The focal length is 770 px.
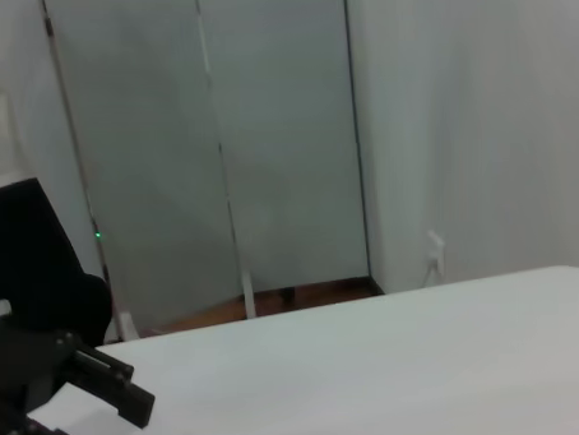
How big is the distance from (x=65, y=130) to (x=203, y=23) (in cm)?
43.9

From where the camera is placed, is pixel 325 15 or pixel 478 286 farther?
pixel 325 15

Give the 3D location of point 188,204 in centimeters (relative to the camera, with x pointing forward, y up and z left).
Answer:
(206.9, 3.4, 27.3)

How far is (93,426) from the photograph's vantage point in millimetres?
607

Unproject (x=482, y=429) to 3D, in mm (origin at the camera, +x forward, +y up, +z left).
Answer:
(575, -154, -141)

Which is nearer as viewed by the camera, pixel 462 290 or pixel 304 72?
pixel 462 290

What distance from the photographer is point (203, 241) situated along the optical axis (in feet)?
6.95

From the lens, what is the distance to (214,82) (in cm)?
192.7

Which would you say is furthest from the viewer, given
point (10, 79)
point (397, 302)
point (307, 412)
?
point (10, 79)

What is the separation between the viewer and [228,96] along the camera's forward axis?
1.95 metres

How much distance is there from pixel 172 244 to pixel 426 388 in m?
1.55

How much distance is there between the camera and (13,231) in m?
1.41

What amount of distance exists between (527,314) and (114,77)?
141.5 cm

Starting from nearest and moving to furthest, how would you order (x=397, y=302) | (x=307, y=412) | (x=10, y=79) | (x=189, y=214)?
(x=307, y=412)
(x=397, y=302)
(x=10, y=79)
(x=189, y=214)

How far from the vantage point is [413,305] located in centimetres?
75.6

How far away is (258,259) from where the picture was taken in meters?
2.15

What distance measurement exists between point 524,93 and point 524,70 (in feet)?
0.09

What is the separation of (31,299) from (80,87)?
0.64 metres

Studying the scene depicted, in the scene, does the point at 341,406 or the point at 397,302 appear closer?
the point at 341,406

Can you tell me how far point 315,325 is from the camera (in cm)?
73.2

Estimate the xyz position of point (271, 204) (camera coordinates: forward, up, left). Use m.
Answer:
(2.083, 0.035, 0.050)

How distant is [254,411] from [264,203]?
4.858 feet

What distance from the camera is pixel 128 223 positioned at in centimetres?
206.7
